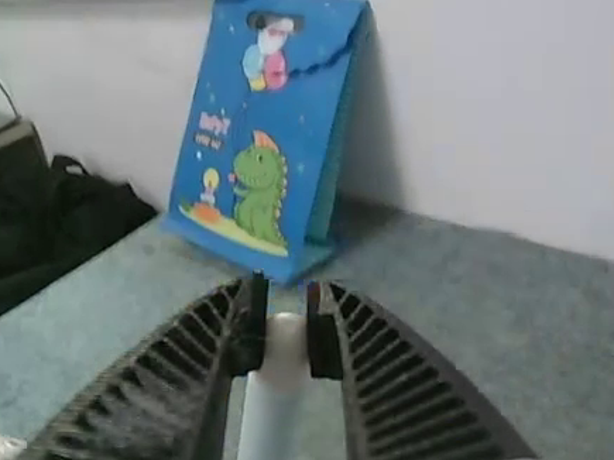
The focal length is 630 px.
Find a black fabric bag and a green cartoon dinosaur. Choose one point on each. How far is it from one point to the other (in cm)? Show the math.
Black fabric bag: at (24, 236), depth ≈ 92.8 cm
Green cartoon dinosaur: at (259, 195), depth ≈ 57.9 cm
Gap in the image plane ≈ 38.8 cm
Depth gap = 92.8 − 57.9 = 34.9 cm
Straight-line distance = √(gap in the image plane² + depth gap²) = √(38.8² + 34.9²) = 52.2 cm
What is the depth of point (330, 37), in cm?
54.4
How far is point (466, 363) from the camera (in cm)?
44.2
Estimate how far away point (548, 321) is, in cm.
46.0
